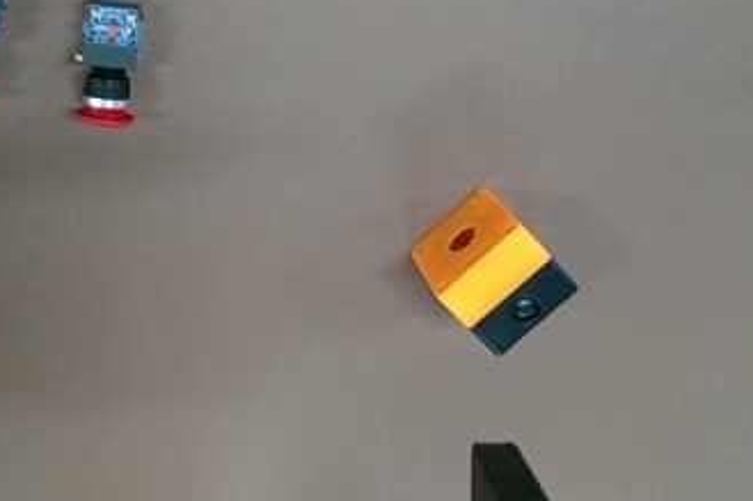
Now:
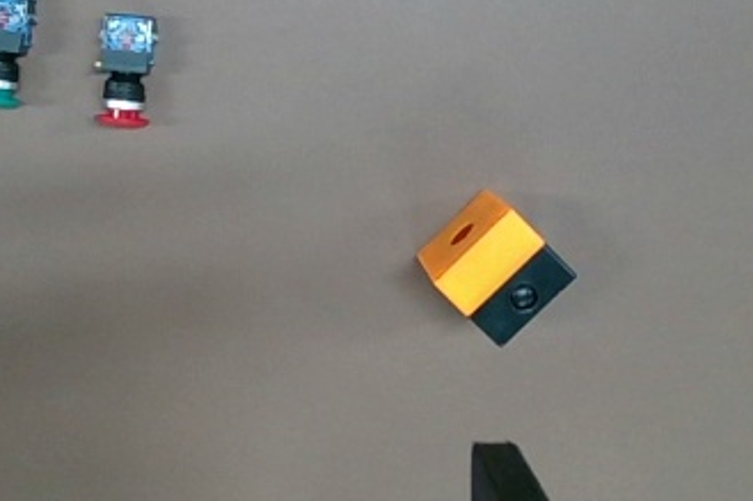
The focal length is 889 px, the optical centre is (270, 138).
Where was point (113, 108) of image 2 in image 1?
[95, 106]
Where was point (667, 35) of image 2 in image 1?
[678, 32]
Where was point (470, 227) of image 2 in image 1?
[471, 233]
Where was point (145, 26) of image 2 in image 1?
[131, 16]
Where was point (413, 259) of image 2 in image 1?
[406, 255]
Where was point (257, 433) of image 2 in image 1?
[241, 425]
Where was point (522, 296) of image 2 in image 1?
[524, 308]
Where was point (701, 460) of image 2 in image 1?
[668, 438]
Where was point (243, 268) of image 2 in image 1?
[231, 266]
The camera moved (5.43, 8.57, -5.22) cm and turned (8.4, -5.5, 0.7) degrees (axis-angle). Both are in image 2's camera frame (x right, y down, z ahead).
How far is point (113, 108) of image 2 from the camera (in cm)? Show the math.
In image 1: (95, 106)
Lens distortion: small
With the camera's turn undone = (95, 106) rotated by (-8.4, 5.5, -0.7) degrees = (182, 238)
Disparity in y = 238 - 108 = 130 px
Pixels from centre = 238 - 138 = 100 px
Depth = (focal length · move down - pixels from centre · move ahead) / disparity = (889 · 8.57 - 100 · (-5.22)) / 130 = (7618.73 - (-522)) / 130 = 8140.73 / 130 = 62.6 cm
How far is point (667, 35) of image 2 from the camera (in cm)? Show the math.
In image 1: (678, 32)
Lens distortion: small
With the camera's turn undone = (678, 32) rotated by (-8.4, 5.5, -0.7) degrees = (782, 155)
Disparity in y = 155 - 35 = 120 px
Pixels from centre = 155 - 138 = 17 px
Depth = (focal length · move down - pixels from centre · move ahead) / disparity = (889 · 8.57 - 17 · (-5.22)) / 120 = (7618.73 - (-88.74)) / 120 = 7707.47 / 120 = 64.2 cm
